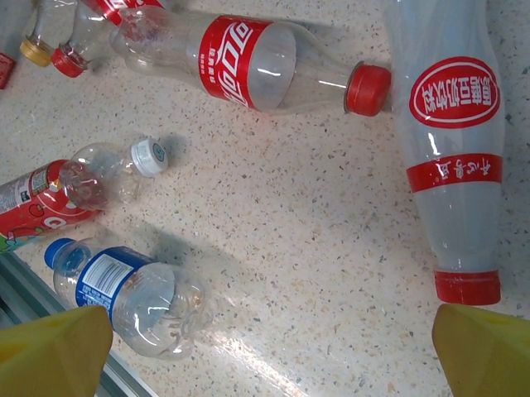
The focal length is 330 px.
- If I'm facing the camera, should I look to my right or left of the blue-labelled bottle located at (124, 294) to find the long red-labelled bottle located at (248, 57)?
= left
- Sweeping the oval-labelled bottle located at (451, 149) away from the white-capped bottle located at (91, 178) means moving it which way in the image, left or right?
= right
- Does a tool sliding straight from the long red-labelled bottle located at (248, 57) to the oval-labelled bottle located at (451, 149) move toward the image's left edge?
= no
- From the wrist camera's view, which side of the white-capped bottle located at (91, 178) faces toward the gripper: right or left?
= right
